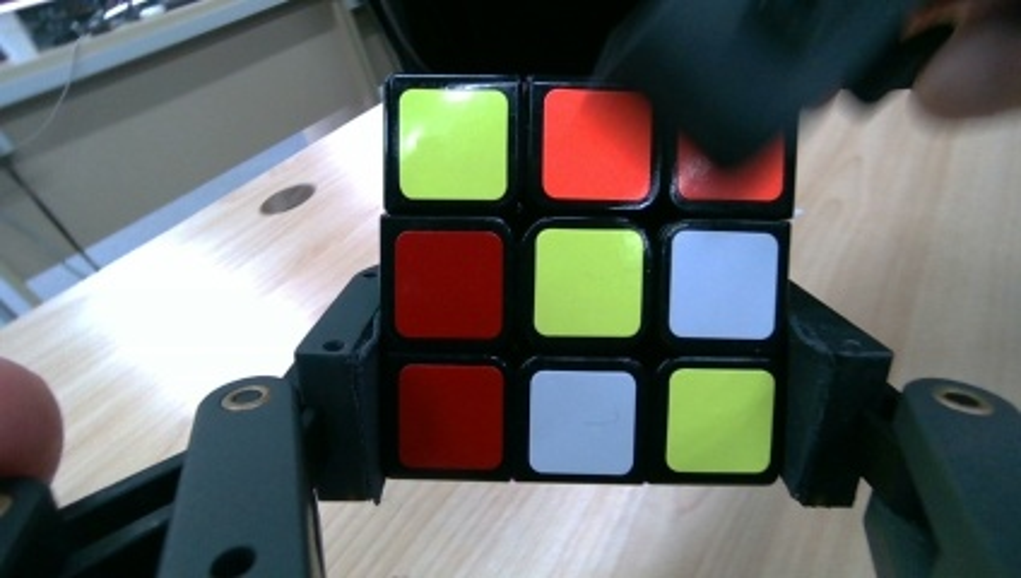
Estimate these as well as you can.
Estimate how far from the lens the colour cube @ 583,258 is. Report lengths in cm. 8
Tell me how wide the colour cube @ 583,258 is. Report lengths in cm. 6
